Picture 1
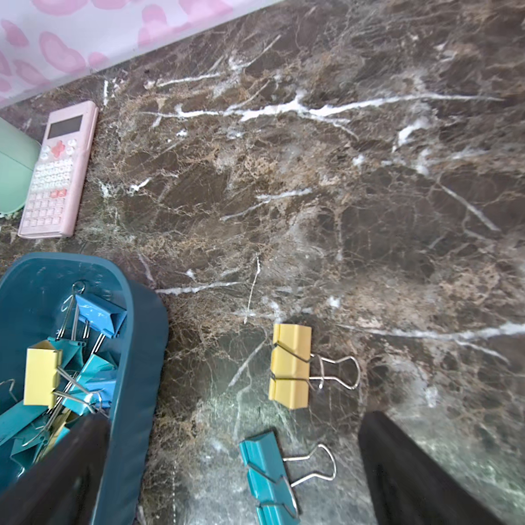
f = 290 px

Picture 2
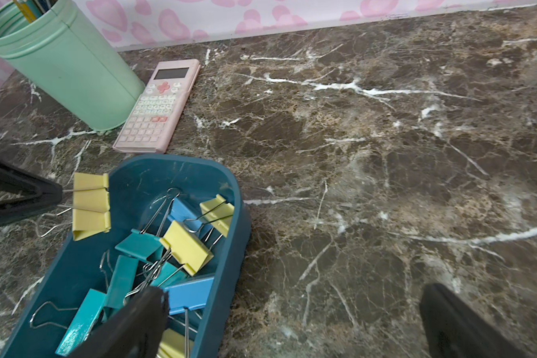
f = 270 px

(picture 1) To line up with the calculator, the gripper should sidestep left.
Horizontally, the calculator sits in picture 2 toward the left.
